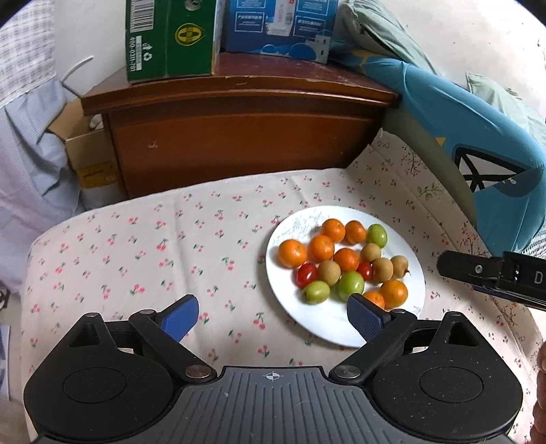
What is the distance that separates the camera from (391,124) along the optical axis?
0.39 m

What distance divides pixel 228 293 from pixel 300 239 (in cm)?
11.3

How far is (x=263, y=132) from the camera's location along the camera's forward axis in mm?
367

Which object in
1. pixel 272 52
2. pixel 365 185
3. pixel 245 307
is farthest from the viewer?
pixel 272 52

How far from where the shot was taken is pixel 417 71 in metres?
0.31

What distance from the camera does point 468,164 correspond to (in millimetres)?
259

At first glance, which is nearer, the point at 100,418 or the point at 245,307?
the point at 100,418

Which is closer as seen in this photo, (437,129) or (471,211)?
(471,211)

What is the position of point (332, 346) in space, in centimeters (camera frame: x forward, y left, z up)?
(23.8, -6.0, -11.3)

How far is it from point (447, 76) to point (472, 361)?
1134mm

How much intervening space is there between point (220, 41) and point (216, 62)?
18.9 cm

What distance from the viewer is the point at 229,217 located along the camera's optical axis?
1.115 feet

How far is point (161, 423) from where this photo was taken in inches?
1.48

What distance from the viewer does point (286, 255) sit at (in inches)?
10.83

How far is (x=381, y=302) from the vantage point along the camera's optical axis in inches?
9.73

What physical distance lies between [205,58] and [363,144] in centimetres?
31.3

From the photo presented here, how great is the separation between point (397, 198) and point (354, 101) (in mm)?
171

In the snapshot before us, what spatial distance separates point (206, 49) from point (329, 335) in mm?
351

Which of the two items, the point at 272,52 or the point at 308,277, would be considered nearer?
the point at 308,277

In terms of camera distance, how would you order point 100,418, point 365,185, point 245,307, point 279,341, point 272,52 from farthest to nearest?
1. point 272,52
2. point 365,185
3. point 245,307
4. point 279,341
5. point 100,418

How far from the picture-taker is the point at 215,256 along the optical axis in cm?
29.6

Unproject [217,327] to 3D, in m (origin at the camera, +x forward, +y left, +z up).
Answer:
(0.239, 0.056, -0.091)

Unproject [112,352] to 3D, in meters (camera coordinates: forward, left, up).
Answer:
(0.062, 0.050, -0.036)
